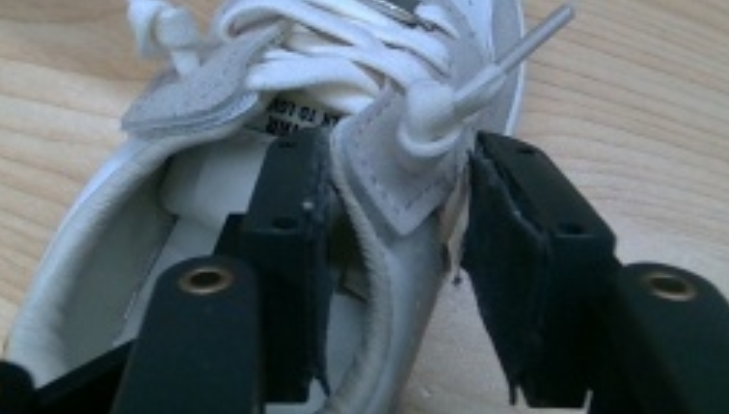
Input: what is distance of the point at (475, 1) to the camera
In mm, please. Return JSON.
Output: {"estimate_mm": 138}
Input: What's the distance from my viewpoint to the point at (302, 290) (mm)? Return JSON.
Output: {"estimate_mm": 75}
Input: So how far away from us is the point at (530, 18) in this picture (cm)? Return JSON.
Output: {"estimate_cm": 18.5}
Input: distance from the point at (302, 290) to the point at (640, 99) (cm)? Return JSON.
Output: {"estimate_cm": 14.0}
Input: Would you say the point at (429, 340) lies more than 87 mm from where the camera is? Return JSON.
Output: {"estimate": true}
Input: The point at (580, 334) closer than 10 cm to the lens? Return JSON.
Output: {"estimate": true}
